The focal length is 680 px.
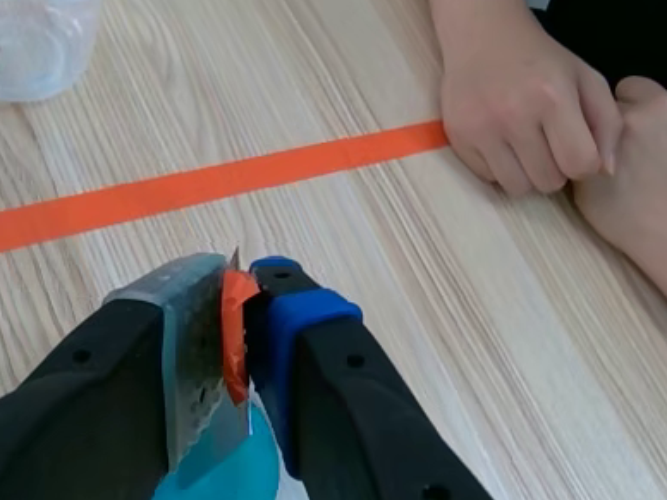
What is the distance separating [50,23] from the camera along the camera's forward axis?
0.891 feet

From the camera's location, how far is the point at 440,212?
40.2 cm

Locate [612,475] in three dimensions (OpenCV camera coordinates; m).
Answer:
(0.151, 0.122, 0.367)

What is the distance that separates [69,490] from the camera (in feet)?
0.249

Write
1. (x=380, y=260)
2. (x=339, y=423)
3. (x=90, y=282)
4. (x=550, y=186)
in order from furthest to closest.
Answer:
(x=550, y=186)
(x=380, y=260)
(x=90, y=282)
(x=339, y=423)

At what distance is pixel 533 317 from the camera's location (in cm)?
39.4

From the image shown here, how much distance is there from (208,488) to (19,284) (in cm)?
12.0

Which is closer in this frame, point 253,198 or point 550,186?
point 253,198

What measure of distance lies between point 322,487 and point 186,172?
10.67 inches

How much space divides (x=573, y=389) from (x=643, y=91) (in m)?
0.196

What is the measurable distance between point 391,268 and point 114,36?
19.7 cm

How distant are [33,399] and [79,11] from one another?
0.238 meters

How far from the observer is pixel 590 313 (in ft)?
1.359

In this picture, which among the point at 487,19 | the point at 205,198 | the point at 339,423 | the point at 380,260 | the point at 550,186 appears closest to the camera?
the point at 339,423

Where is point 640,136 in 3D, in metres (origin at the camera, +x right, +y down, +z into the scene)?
(0.185, -0.069, 0.416)

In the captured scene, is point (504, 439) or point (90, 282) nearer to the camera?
point (90, 282)

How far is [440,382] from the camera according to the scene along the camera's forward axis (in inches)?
13.74

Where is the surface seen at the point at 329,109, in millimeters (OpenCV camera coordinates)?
(-3, -84, 404)

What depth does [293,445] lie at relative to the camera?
0.357 ft

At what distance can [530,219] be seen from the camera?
430 mm

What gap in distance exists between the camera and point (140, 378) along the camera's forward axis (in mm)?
93

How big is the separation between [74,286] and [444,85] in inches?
10.44
